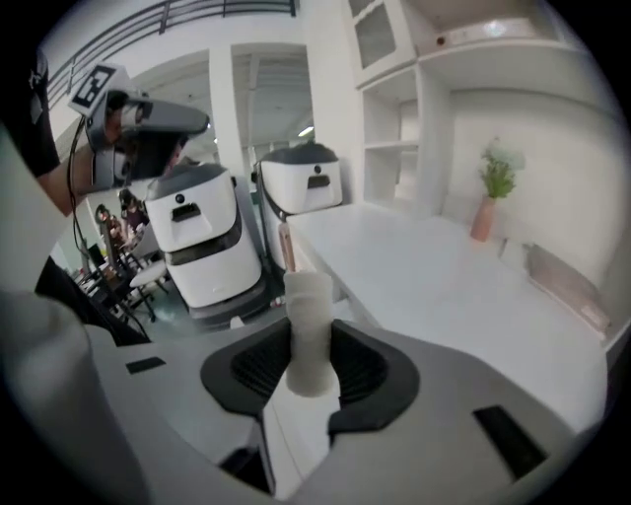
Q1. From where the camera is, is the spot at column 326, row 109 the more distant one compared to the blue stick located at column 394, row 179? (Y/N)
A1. blue stick not found

Q2. is there a white machine here
(Y/N)
A2. Y

Q3. the depth at the spot at column 360, row 341?
A3. about 71 millimetres

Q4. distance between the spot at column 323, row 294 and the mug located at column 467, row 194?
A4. no mug in view

